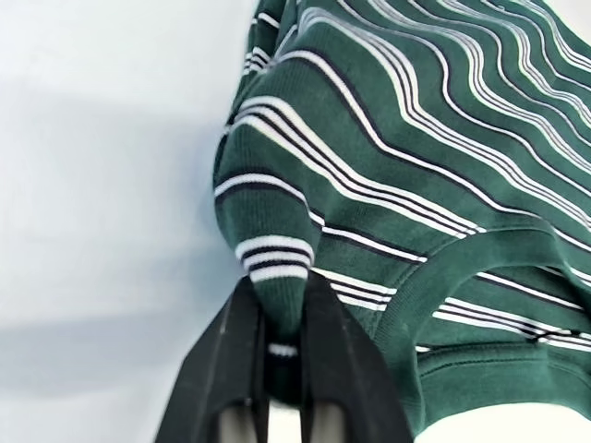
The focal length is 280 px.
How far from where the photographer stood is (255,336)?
0.06 meters

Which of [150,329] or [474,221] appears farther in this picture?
[474,221]

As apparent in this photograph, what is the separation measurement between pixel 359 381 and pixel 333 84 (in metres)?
0.09

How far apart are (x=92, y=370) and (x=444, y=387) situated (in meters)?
0.15

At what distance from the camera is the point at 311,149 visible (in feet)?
0.32

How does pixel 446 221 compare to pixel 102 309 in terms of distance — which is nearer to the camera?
pixel 102 309

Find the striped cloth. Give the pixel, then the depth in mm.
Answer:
(416,166), 127 mm

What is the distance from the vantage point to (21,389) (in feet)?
0.28

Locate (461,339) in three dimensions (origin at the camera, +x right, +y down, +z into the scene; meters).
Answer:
(0.084, 0.049, 0.140)

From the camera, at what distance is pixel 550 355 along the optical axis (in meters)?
0.15

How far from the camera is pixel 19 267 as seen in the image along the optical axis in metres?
0.09

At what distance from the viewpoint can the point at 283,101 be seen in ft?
0.29

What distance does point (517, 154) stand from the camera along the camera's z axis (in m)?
0.16

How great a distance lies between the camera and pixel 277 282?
0.07 m

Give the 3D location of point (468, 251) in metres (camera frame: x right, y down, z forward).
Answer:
(0.086, 0.005, 0.138)

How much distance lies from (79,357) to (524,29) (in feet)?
0.94

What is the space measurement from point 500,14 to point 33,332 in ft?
0.91

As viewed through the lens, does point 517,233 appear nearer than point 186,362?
No
